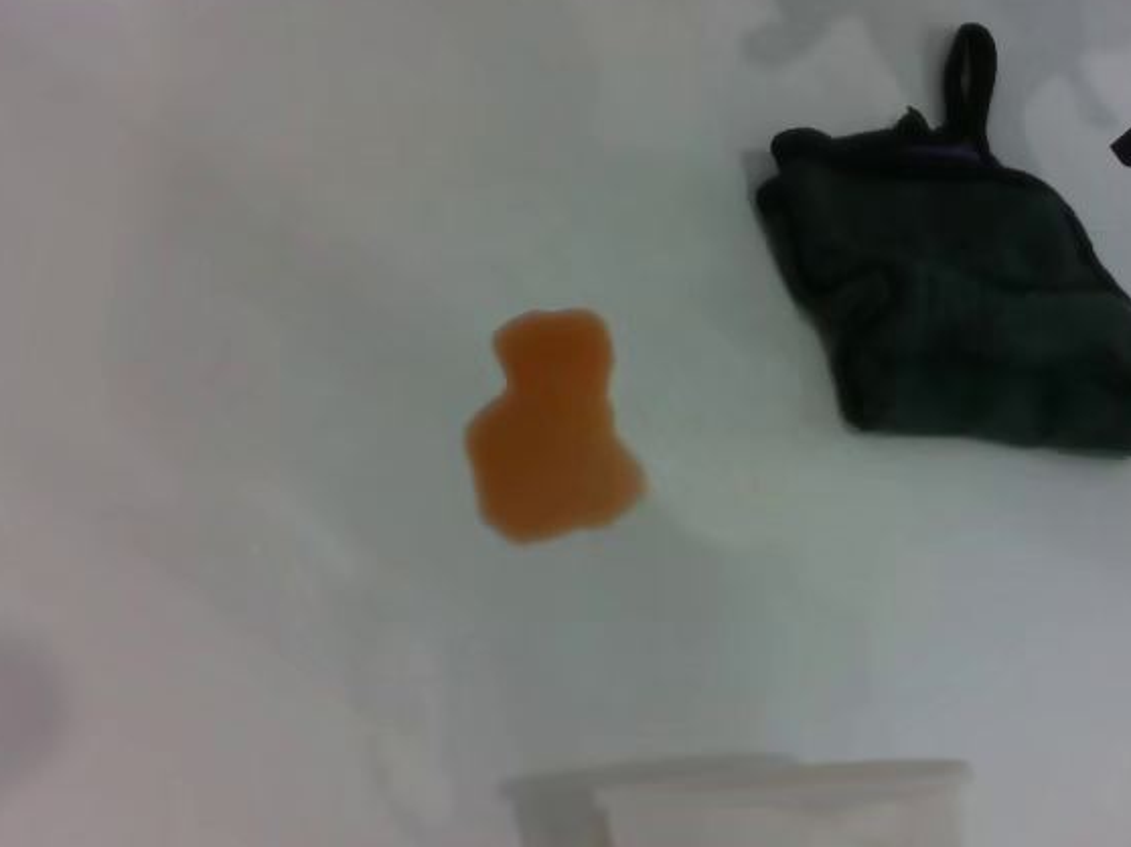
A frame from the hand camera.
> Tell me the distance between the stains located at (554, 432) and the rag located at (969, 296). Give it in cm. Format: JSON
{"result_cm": 11.7}
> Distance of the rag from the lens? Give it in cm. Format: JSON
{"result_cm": 32.3}
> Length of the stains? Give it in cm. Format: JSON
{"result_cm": 5.5}
